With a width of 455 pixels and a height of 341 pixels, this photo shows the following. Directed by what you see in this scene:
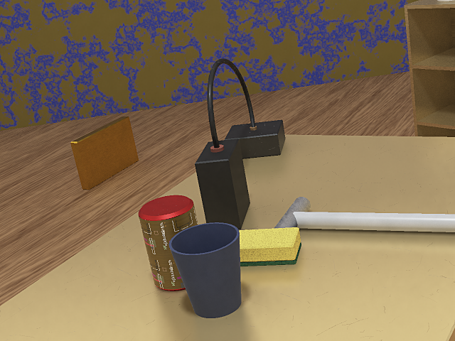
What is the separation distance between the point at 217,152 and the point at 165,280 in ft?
0.784

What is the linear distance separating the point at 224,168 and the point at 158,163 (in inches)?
93.55

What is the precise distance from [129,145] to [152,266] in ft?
8.322

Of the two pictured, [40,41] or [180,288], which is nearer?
[180,288]

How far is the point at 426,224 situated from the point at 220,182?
0.302 m

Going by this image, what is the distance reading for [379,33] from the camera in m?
4.183

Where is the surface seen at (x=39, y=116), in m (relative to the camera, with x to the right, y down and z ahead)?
(-1.220, -0.353, 4.554)

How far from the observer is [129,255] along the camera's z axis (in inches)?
41.53

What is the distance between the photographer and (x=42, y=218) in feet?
9.738

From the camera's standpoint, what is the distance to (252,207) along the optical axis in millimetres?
1145

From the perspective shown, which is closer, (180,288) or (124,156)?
(180,288)

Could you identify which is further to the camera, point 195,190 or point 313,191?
point 195,190

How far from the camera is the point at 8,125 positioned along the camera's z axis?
15.078ft

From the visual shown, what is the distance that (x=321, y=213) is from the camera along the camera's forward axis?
1017 millimetres

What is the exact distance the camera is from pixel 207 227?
2.896ft

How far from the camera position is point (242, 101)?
4254 mm

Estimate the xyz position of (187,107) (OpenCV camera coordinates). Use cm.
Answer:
(-24.8, -38.9, 434.0)
